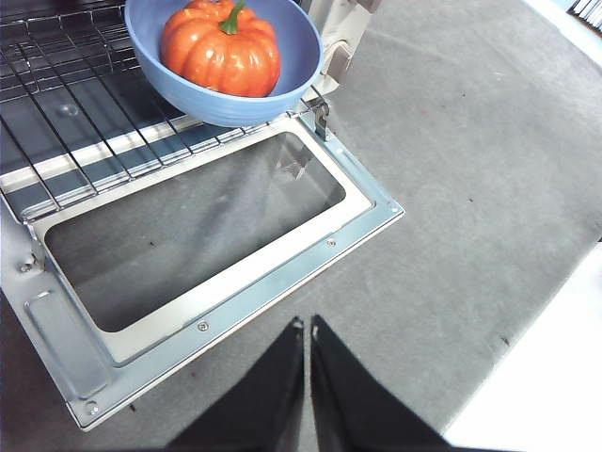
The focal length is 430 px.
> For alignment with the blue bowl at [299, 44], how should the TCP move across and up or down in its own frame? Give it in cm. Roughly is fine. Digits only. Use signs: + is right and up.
(-1, +9)
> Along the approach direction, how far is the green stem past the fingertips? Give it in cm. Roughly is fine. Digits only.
21
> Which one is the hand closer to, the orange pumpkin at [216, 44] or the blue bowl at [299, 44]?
orange pumpkin
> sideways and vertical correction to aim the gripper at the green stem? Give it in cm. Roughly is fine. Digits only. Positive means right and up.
(-5, +10)
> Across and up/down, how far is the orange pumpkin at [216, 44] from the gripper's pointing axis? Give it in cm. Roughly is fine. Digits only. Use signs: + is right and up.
(-6, +9)
